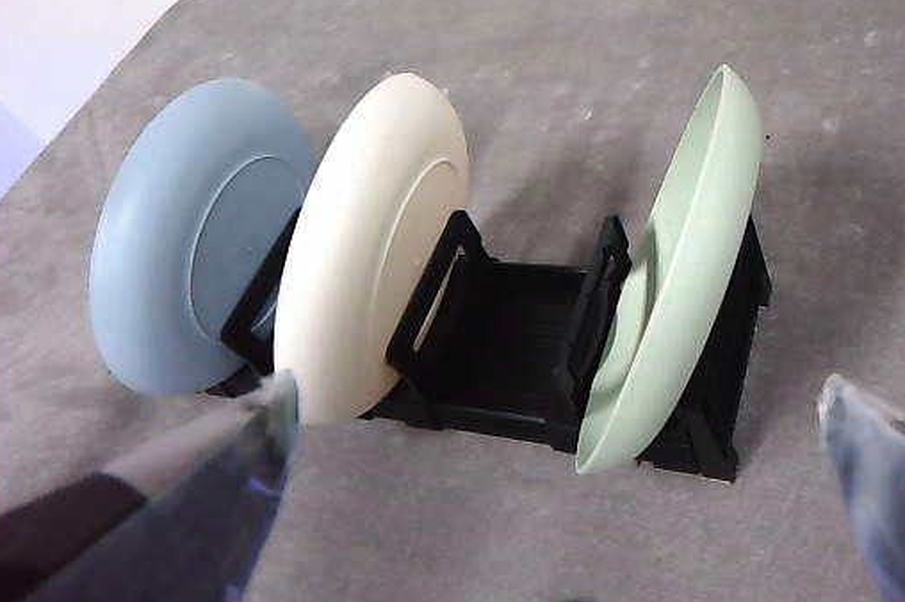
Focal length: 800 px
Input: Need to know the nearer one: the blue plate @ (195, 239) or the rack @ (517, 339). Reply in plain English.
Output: Checking the blue plate @ (195, 239) against the rack @ (517, 339), the one with less depth is the blue plate.
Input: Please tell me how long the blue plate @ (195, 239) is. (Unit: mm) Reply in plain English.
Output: The object referred to as the blue plate @ (195, 239) is roughly 182 millimeters long.
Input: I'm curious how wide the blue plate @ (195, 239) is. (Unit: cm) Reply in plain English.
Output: To fit around the blue plate @ (195, 239), the fingers should spread 10 centimeters.
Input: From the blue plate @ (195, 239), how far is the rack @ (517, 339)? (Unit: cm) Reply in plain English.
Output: The direct distance between the blue plate @ (195, 239) and the rack @ (517, 339) works out to 19 centimeters.
